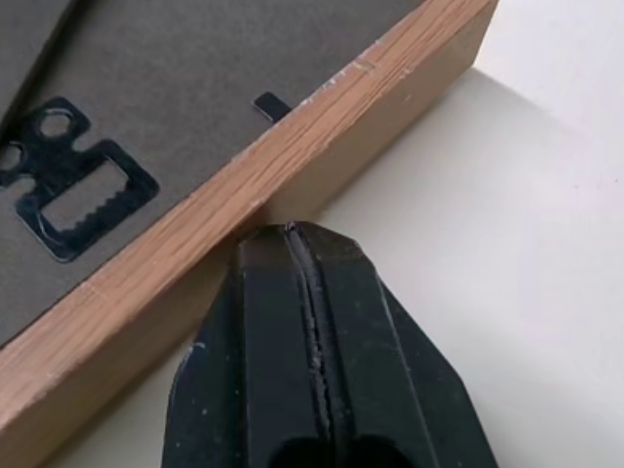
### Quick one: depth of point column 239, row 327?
Around 68 millimeters

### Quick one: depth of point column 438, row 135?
Around 144 millimeters

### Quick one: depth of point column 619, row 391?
Around 117 millimeters

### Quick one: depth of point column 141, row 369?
Around 102 millimeters

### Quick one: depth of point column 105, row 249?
Around 92 millimeters

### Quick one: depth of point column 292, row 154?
Around 101 millimeters

